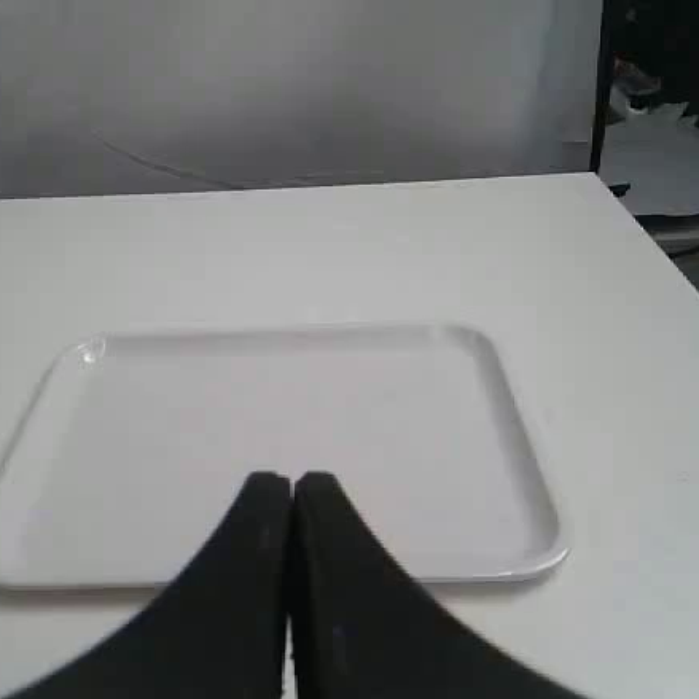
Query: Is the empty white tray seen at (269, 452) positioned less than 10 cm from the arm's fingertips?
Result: No
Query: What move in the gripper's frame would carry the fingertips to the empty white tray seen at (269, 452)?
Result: 0.4 cm to the left, 11.6 cm down, 25.9 cm forward
